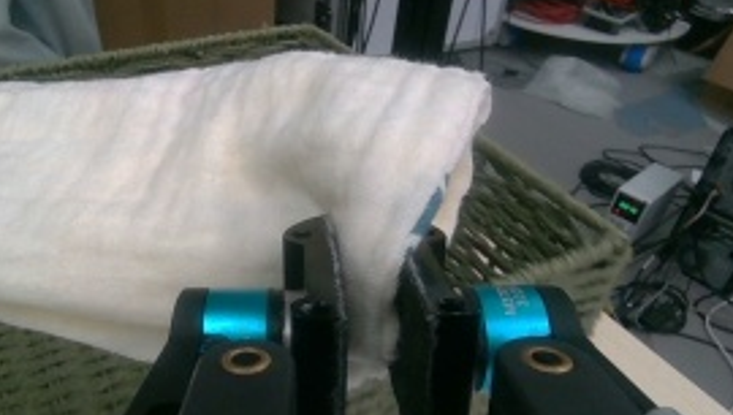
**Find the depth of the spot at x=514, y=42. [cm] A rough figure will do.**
It's about 276 centimetres away.

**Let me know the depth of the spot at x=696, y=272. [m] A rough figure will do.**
Depth: 1.47 metres.

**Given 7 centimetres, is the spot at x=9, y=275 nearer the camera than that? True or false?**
False.

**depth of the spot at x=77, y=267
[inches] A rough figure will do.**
The spot at x=77, y=267 sits about 6 inches away.

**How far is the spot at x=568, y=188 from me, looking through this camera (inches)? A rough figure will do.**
Approximately 72 inches.

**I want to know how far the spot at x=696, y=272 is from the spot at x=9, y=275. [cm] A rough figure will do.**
It comes to 158 centimetres.

